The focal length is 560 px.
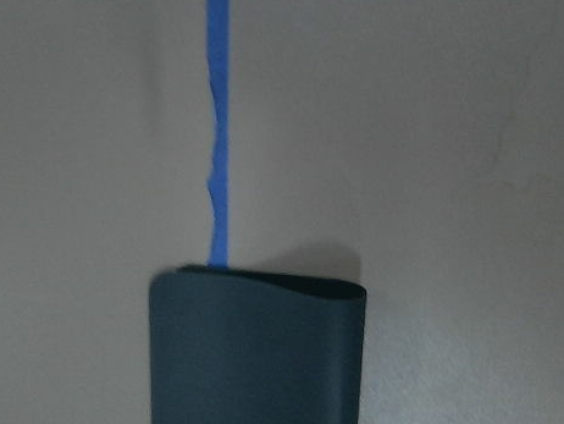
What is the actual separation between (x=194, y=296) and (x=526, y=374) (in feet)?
0.516

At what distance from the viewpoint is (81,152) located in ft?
0.893

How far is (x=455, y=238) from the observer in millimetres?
259

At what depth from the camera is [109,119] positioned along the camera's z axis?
0.877 ft

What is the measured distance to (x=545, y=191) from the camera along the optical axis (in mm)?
251

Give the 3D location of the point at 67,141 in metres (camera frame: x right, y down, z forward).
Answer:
(-0.106, -0.035, 0.272)

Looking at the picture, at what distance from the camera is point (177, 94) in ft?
0.856

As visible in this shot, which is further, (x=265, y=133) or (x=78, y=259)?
(x=78, y=259)

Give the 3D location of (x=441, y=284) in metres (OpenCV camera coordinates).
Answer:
(0.072, 0.033, 0.264)

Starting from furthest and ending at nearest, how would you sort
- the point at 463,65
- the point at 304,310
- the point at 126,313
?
the point at 126,313
the point at 304,310
the point at 463,65

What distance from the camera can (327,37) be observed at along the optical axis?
0.248 m

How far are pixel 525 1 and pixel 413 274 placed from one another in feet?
0.412

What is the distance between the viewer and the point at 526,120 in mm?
246

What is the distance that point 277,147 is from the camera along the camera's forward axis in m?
0.260

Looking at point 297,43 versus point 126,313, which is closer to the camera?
point 297,43

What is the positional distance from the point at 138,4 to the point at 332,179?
0.398 feet

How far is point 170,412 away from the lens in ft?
0.948

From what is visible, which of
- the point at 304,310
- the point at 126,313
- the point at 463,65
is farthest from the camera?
the point at 126,313

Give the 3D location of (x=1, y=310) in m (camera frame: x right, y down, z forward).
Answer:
(-0.150, 0.053, 0.295)

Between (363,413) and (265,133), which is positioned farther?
(363,413)

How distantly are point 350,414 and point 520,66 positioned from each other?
0.174 metres

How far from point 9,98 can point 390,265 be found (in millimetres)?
203

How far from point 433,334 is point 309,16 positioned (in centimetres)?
15.6
